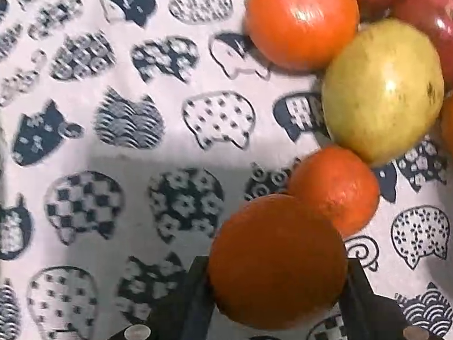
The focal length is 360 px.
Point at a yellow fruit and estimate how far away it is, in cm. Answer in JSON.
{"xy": [384, 85], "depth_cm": 15.4}
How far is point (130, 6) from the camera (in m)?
0.203
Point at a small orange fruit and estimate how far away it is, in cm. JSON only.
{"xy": [332, 178], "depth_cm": 15.6}
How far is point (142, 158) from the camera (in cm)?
17.1
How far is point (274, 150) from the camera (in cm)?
19.8
